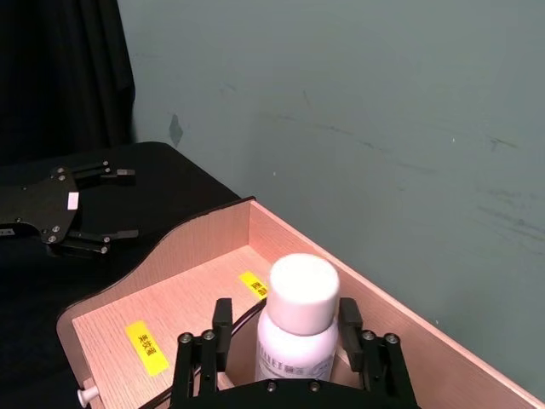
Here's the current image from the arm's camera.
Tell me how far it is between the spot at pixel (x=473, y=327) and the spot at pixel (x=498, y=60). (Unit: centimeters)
Roughly 25.3 cm.
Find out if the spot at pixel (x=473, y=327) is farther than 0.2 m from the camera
Yes.
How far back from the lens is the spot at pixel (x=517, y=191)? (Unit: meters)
It's roughly 0.276 m from the lens.
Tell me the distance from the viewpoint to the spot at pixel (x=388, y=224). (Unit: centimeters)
Looks like 38.4 cm.
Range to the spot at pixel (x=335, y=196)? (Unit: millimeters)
The depth is 436 mm.
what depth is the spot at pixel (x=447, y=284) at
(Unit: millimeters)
Roughly 348 mm.
